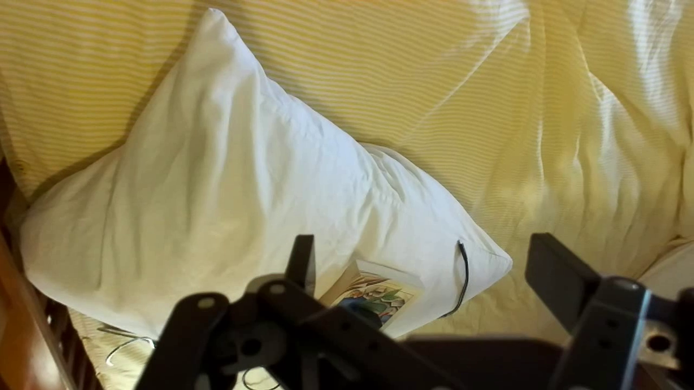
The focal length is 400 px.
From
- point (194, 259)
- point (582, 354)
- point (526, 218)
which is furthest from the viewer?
point (526, 218)

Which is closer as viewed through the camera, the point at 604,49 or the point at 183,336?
the point at 183,336

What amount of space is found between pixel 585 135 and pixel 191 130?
68.9 centimetres

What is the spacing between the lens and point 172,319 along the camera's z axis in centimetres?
10.0

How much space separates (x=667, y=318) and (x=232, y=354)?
122 mm

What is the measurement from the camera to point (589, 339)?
0.086 m

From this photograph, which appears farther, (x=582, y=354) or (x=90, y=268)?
(x=90, y=268)

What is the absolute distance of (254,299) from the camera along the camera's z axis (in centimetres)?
11.2

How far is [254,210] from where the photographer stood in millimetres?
404

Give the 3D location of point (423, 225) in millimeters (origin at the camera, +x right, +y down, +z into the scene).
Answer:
(104, 39, 565)

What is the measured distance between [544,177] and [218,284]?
2.141 feet

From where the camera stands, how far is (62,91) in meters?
0.423

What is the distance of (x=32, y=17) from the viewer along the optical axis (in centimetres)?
37.2

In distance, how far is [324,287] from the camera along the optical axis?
20.07 inches

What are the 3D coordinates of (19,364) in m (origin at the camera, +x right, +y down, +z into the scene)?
(-0.441, 0.223, 0.532)

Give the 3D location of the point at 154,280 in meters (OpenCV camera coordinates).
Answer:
(-0.209, 0.088, 0.425)

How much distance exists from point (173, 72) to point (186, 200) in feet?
0.426

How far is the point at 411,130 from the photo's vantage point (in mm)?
621

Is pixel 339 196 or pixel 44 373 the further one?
pixel 44 373

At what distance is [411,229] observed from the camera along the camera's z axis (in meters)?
0.547

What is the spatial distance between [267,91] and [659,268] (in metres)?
1.419

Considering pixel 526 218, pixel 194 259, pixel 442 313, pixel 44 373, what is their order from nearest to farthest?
pixel 194 259 < pixel 44 373 < pixel 442 313 < pixel 526 218

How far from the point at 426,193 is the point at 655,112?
51.8 cm
